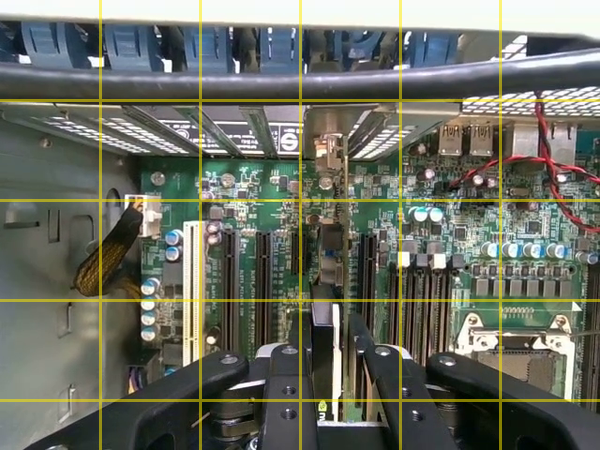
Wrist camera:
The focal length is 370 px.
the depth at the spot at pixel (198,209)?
222 mm
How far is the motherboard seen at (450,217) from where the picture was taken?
223 mm
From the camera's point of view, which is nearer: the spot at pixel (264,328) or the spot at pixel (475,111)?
The spot at pixel (475,111)
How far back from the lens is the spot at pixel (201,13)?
67 mm
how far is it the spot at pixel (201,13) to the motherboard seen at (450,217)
193 mm
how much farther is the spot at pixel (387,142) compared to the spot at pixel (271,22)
89 mm
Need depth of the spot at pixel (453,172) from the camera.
221 mm
